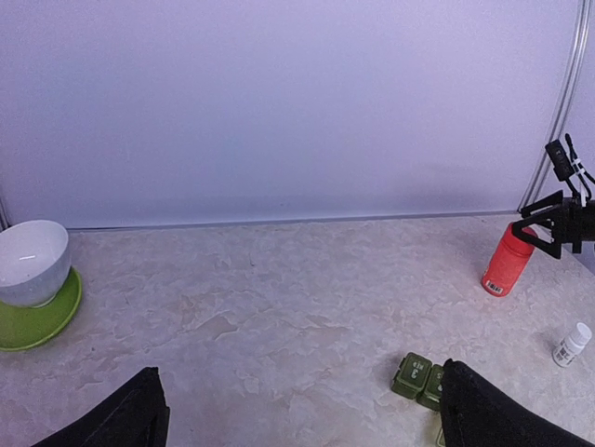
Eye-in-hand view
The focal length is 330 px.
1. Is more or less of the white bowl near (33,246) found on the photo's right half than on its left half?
Less.
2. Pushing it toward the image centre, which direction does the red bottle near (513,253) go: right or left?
Left.
